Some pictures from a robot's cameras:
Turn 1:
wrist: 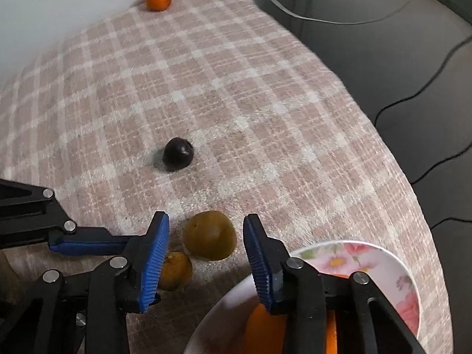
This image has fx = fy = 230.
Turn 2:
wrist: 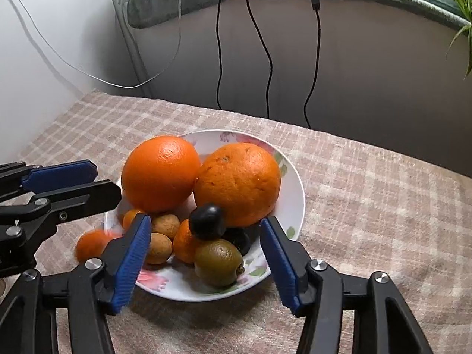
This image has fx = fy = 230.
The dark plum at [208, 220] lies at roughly 14.7 cm from the camera.
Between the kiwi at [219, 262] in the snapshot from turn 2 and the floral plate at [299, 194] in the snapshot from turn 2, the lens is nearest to the kiwi.
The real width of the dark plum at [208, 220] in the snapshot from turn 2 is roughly 2.4 cm.
